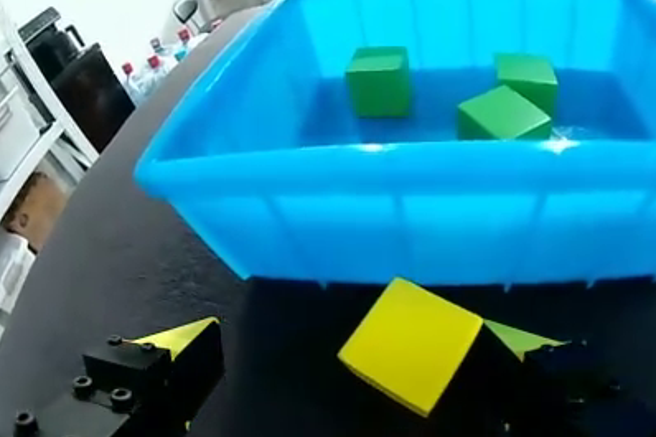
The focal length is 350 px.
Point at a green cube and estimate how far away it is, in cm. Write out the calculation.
Position in the image: (379, 71)
Edges: (346, 82), (411, 82)
Apparent size = 411 − 346 = 65 px
Real size ≈ 3.4 cm
Distance from the camera = focal length × real size ÷ apparent size = 350 × 3.4 ÷ 65 = 18.3 cm
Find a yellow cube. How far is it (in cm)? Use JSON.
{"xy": [412, 340], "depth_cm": 8.7}
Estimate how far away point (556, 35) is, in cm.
17.0
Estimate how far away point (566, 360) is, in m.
0.07
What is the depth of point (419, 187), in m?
0.08
